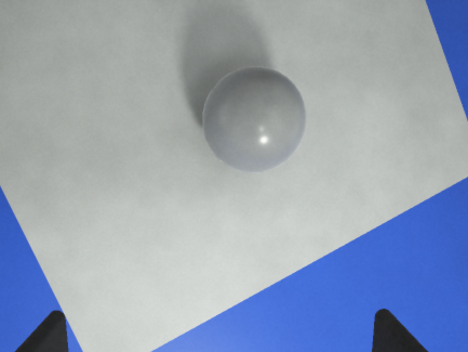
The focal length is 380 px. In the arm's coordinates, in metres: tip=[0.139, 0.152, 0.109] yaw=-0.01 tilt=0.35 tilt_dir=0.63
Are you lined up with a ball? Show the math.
Ball: at (254, 119)
Where the gripper would land: (165, 274)
Error right in the picture ≈ 0.041 m
Error up in the picture ≈ 0.095 m
Picture right, in the arm's axes = (cos(yaw), sin(yaw)) = (cos(-0.01), sin(-0.01)) = (1.000, -0.010)
Picture up, in the arm's axes = (-sin(yaw), cos(yaw)) = (0.010, 1.000)
Move = error right × picture right + error up × picture up = 0.041 × (1.000, -0.010) + 0.095 × (0.010, 1.000) = (0.042, 0.095) m
Target = tip + move = (0.139, 0.152) + (0.042, 0.095) = (0.181, 0.247) m
Distance to move = √(0.042² + 0.095²) = 0.104 m
Lined up (within 0.02 m)? 0.104 ≥ 0.02, so no
